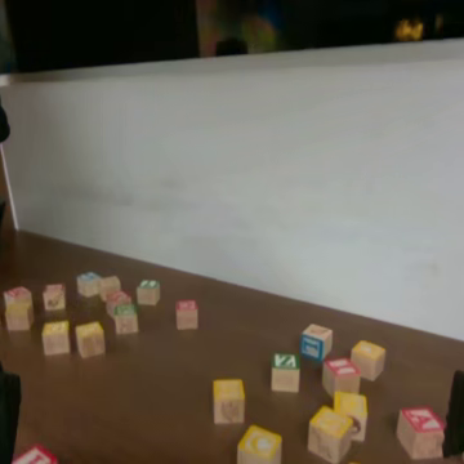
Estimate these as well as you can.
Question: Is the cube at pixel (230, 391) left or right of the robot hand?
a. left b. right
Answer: b

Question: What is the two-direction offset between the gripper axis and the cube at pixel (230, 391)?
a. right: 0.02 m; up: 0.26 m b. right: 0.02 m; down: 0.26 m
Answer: b

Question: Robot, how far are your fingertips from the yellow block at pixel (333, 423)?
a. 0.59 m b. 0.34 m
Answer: b

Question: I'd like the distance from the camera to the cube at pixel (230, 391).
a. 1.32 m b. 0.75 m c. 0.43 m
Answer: c

